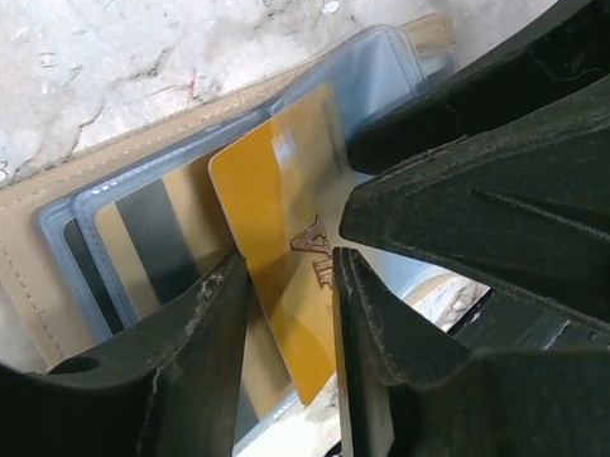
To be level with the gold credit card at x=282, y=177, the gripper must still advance 20mm.
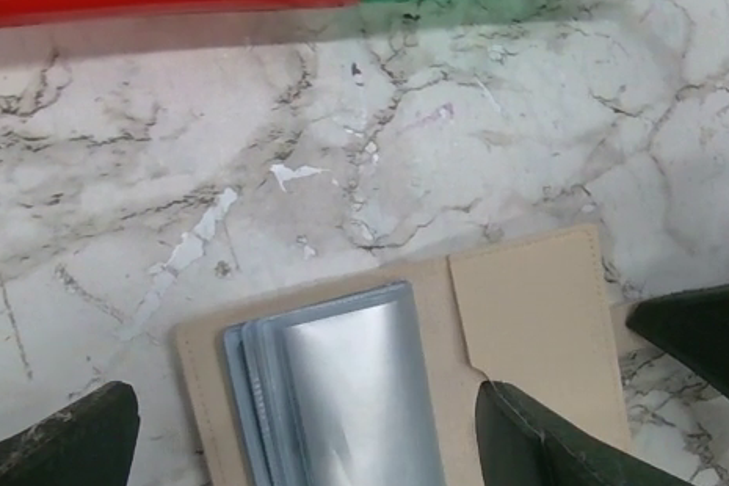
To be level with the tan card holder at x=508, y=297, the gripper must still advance 93mm.
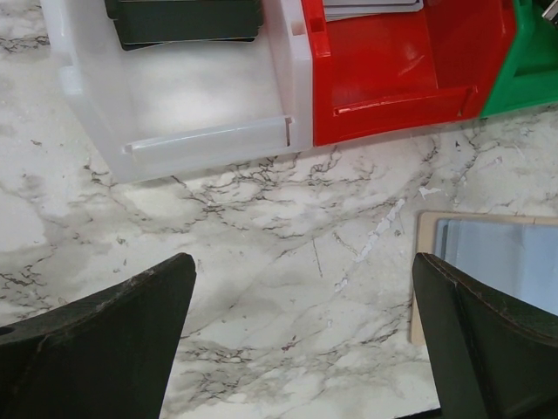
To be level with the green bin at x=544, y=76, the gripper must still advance 152mm.
